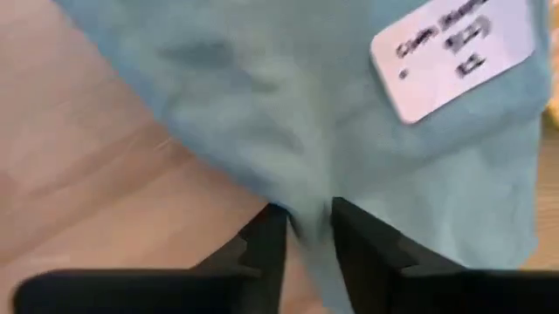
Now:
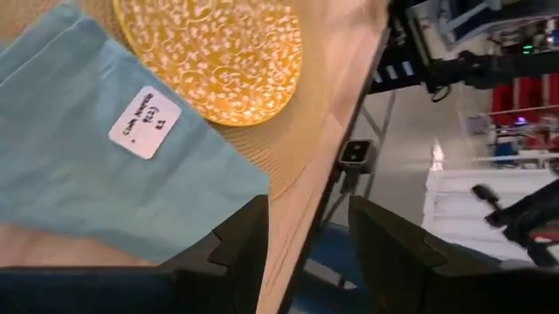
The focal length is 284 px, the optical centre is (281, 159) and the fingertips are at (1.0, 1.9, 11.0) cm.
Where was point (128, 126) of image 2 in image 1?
[414, 39]
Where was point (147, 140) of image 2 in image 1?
[425, 86]
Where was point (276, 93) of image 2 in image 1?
out of view
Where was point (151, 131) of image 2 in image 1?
[445, 71]
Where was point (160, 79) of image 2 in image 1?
out of view
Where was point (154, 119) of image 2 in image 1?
[467, 47]
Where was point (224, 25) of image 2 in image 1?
out of view
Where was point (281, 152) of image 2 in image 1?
out of view
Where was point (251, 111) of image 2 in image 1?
out of view
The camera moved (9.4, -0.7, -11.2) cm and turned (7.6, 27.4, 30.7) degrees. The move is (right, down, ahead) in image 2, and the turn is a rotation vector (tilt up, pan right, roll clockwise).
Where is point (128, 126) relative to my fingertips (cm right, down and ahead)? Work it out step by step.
In image 1: (414, 39)
Lens distortion: small
Without the rotation = (414, 39) rotated by (-7.6, -27.4, -30.7) degrees = (212, 73)
Disparity in x = 212 - 128 = 84 px
Pixels from centre = 212 - 281 = -69 px
Depth = (focal length × move right - pixels from centre × move ahead) / disparity = (284 × 9.4 - (-69) × (-11.2)) / 84 = (2669.6 - 772.8) / 84 = 1896.8 / 84 = 22.6 cm
Right of the camera = (x - centre x) × depth / focal length = (128 - 281) × 22.6 / 284 = -12.2 cm
Down from the camera = (y - centre y) × depth / focal length = (126 - 159) × 22.6 / 284 = -2.6 cm
Offset = (right, down, depth) - fingertips = (-12.2, -2.6, 22.6) - (1.0, 1.9, 11.0) = (-13.2, -4.5, 11.6) cm
Between the fingers? no
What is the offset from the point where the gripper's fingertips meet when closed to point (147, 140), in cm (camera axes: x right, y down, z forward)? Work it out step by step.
In image 1: (425, 86)
Lens distortion: small
Without the rotation = (425, 86) rotated by (-7.6, -27.4, -30.7) degrees = (242, 106)
Disparity in x = 242 - 147 = 95 px
Pixels from centre = 242 - 281 = -39 px
Depth = (focal length × move right - pixels from centre × move ahead) / disparity = (284 × 9.4 - (-39) × (-11.2)) / 95 = (2669.6 - 436.8) / 95 = 2232.8 / 95 = 23.5 cm
Right of the camera = (x - centre x) × depth / focal length = (147 - 281) × 23.5 / 284 = -11.1 cm
Down from the camera = (y - centre y) × depth / focal length = (140 - 159) × 23.5 / 284 = -1.6 cm
Offset = (right, down, depth) - fingertips = (-11.1, -1.6, 23.5) - (1.0, 1.9, 11.0) = (-12.1, -3.5, 12.5) cm
Between the fingers? no
